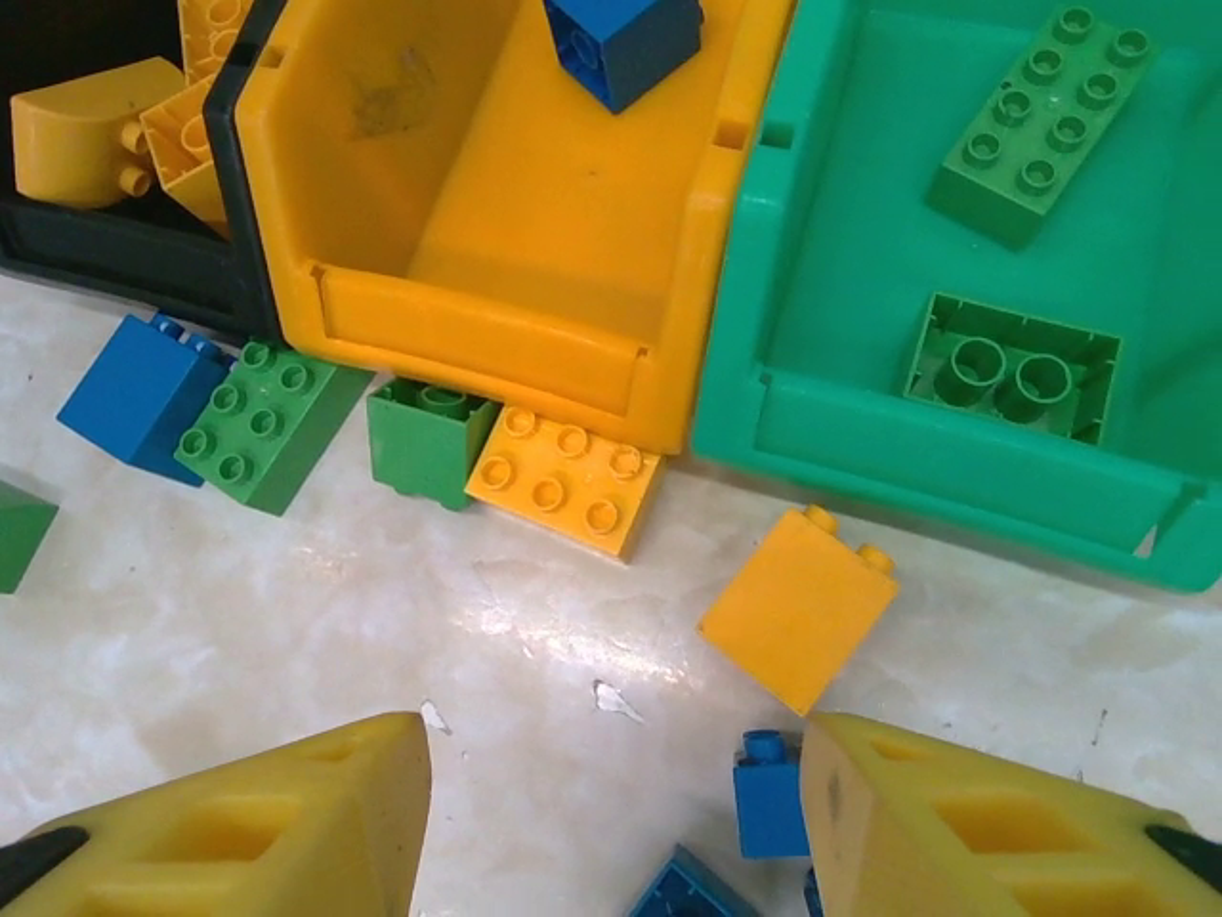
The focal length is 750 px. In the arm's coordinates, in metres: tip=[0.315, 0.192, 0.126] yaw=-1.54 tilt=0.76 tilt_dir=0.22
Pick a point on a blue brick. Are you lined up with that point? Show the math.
Blue brick: pixel (621, 46)
Where the gripper would land, going straight down: (690, 718)
Offset right in the image ~ -0.011 m
Offset up in the image ~ 0.196 m
Image right, in the arm's axes = (cos(yaw), sin(yaw)) = (cos(-1.54), sin(-1.54)) = (0.031, -1.000)
Image up, in the arm's axes = (-sin(yaw), cos(yaw)) = (1.000, 0.031)
Move = offset right * image right + offset up * image up = -0.011 * (0.031, -1.000) + 0.196 * (1.000, 0.031) = (0.196, 0.017) m
Goal = tip + move = (0.315, 0.192) + (0.196, 0.017) = (0.511, 0.209) m
Distance to move = sqrt(0.196**2 + 0.017**2) = 0.197 m
Lined up (within 0.02 m)? 0.197 >= 0.02, so no
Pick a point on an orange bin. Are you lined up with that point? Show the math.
Orange bin: pixel (485, 234)
Where the gripper would land, going straight down: (690, 718)
Offset right in the image ~ -0.061 m
Offset up in the image ~ 0.152 m
Image right, in the arm's axes = (cos(yaw), sin(yaw)) = (cos(-1.54), sin(-1.54)) = (0.031, -1.000)
Image up, in the arm's axes = (-sin(yaw), cos(yaw)) = (1.000, 0.031)
Move = offset right * image right + offset up * image up = -0.061 * (0.031, -1.000) + 0.152 * (1.000, 0.031) = (0.150, 0.066) m
Goal = tip + move = (0.315, 0.192) + (0.150, 0.066) = (0.465, 0.258) m
Distance to move = sqrt(0.150**2 + 0.066**2) = 0.164 m
Lined up (within 0.02 m)? 0.164 >= 0.02, so no
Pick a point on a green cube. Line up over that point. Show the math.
Green cube: pixel (430, 430)
Where the gripper would land, going straight down: (690, 718)
Offset right in the image ~ -0.066 m
Offset up in the image ~ 0.076 m
Image right, in the arm's axes = (cos(yaw), sin(yaw)) = (cos(-1.54), sin(-1.54)) = (0.031, -1.000)
Image up, in the arm's axes = (-sin(yaw), cos(yaw)) = (1.000, 0.031)
Move = offset right * image right + offset up * image up = -0.066 * (0.031, -1.000) + 0.076 * (1.000, 0.031) = (0.074, 0.068) m
Goal = tip + move = (0.315, 0.192) + (0.074, 0.068) = (0.389, 0.260) m
Distance to move = sqrt(0.074**2 + 0.068**2) = 0.100 m
Lined up before moving (within 0.02 m)? 0.100 >= 0.02, so no
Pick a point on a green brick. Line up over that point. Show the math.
Green brick: pixel (1024, 148)
Where the gripper would land, going straight down: (690, 718)
Offset right in the image ~ 0.101 m
Offset up in the image ~ 0.151 m
Image right, in the arm's axes = (cos(yaw), sin(yaw)) = (cos(-1.54), sin(-1.54)) = (0.031, -1.000)
Image up, in the arm's axes = (-sin(yaw), cos(yaw)) = (1.000, 0.031)
Move = offset right * image right + offset up * image up = 0.101 * (0.031, -1.000) + 0.151 * (1.000, 0.031) = (0.154, -0.096) m
Goal = tip + move = (0.315, 0.192) + (0.154, -0.096) = (0.469, 0.096) m
Distance to move = sqrt(0.154**2 + (-0.096)**2) = 0.181 m
Lined up before moving (within 0.02 m)? 0.181 >= 0.02, so no
